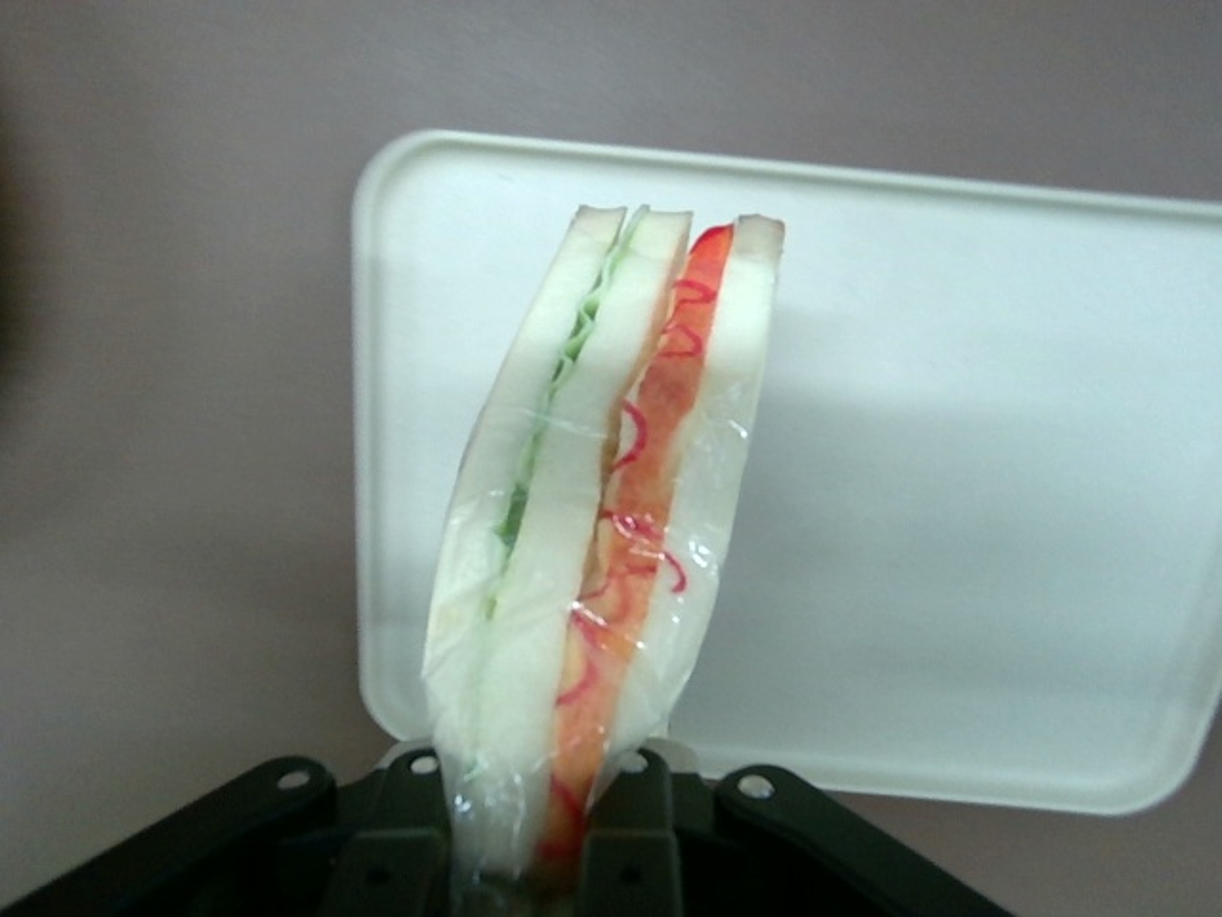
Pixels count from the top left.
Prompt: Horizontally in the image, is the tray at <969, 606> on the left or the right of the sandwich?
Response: right

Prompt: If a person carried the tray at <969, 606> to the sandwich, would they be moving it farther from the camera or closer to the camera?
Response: closer

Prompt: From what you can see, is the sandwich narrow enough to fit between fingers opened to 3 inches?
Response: yes

